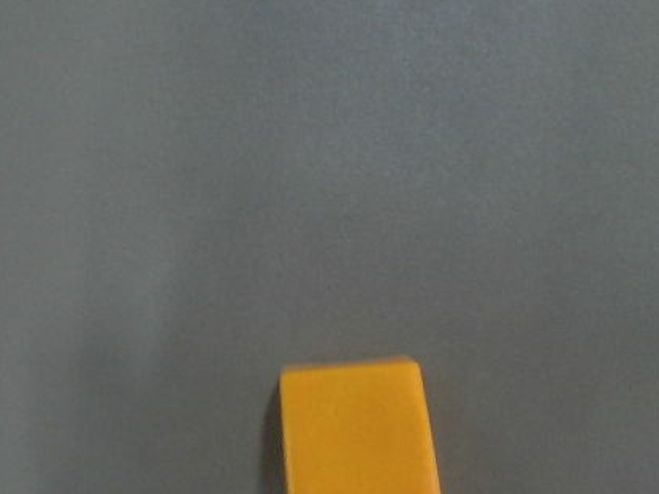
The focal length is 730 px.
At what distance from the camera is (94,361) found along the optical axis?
0.179 metres

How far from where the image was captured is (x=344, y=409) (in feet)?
0.519

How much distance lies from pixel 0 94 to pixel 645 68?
162 millimetres

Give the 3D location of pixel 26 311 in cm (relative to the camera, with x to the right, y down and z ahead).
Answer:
(-7.6, 1.6, 17.9)

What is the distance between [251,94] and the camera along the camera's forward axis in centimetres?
18.4

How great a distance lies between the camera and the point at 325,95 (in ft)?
0.607

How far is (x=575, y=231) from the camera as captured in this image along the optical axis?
0.185m

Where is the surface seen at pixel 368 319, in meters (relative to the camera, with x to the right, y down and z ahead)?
(0.010, 0.018, 0.182)

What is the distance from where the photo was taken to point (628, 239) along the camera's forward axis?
0.185 meters

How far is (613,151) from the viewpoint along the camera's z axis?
7.35 inches

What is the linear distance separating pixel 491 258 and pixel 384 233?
0.090 ft

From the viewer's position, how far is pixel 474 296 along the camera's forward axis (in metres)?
0.183

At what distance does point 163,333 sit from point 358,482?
62 mm

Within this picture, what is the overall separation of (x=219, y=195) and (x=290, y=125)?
0.025 meters

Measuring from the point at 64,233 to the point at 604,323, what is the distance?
0.446ft

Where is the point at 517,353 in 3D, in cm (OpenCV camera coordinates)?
(4.6, 2.6, 18.3)

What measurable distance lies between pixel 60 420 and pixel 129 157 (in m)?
0.068

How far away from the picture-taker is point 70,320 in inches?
7.05
